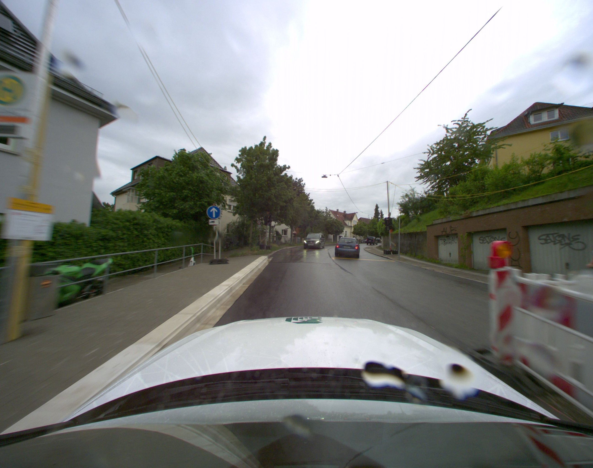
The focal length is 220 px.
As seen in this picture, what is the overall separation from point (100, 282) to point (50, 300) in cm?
269

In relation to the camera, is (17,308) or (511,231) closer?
(17,308)

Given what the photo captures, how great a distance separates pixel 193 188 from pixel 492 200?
18431 millimetres

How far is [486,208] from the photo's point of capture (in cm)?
1133

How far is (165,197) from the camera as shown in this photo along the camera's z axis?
14352mm

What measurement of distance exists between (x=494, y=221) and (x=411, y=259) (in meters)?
5.62

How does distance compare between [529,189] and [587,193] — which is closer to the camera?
[587,193]

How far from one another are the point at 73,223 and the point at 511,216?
52.7 ft

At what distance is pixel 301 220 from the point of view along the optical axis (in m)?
33.9

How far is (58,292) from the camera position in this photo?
3.15 metres

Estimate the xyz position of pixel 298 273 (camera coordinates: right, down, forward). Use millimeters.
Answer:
(-75, 1548, 8472)

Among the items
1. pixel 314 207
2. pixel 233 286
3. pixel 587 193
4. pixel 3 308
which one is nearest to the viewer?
pixel 3 308

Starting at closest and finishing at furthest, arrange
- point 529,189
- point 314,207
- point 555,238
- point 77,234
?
point 77,234
point 555,238
point 529,189
point 314,207

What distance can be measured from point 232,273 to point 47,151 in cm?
514

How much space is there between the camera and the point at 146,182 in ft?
57.1

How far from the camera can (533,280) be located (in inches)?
83.9

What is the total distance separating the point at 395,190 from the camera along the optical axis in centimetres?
1710

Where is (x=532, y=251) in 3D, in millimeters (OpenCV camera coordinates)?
(9272, 763, 8857)

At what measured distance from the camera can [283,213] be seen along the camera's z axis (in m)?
23.6

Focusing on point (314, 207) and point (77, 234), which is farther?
point (314, 207)

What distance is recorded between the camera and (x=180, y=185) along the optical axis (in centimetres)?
1478

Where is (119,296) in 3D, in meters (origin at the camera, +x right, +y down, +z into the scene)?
(-3.82, 1.33, 4.69)

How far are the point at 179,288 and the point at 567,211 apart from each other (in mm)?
12332
